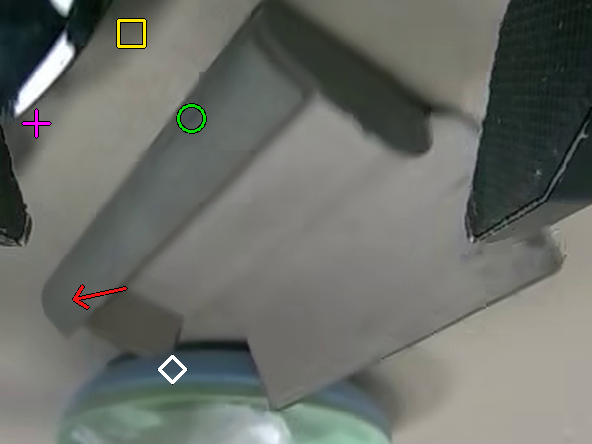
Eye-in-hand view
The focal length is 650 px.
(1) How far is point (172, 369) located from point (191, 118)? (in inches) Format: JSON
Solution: {"result_in": 6.4}
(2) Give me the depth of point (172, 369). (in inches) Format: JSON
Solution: {"result_in": 12.2}
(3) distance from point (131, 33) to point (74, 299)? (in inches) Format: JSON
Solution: {"result_in": 4.4}
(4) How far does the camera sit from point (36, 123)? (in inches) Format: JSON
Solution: {"result_in": 8.0}
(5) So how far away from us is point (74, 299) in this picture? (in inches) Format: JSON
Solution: {"result_in": 9.6}
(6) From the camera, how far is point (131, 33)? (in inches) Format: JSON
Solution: {"result_in": 7.0}
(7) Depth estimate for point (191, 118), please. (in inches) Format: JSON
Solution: {"result_in": 7.3}
